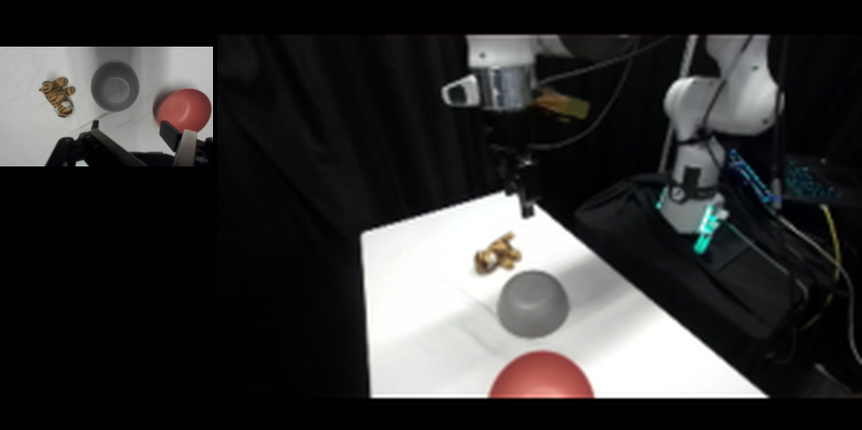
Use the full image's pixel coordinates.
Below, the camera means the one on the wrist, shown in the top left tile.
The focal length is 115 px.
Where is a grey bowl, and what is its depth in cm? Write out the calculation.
Location: (115, 87)
Opposite edges: (104, 65), (125, 109)
Span in pixels = sqrt((125 - 104)^2 + (109 - 65)^2) = 49 px
Physical span: about 16.3 cm
Depth = focal length * physical span / span in pixels = 115 * 16.3 / 49 = 38.3 cm
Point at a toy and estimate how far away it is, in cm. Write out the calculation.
Location: (58, 95)
Opposite edges: (51, 81), (72, 109)
Span in pixels = sqrt((72 - 51)^2 + (109 - 81)^2) = 35 px
Physical span: about 11.7 cm
Depth = focal length * physical span / span in pixels = 115 * 11.7 / 35 = 38.4 cm
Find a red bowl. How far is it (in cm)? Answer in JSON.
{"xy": [184, 108], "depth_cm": 44.4}
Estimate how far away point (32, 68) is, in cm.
40.1
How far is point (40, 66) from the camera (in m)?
0.40
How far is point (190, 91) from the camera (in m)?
0.39
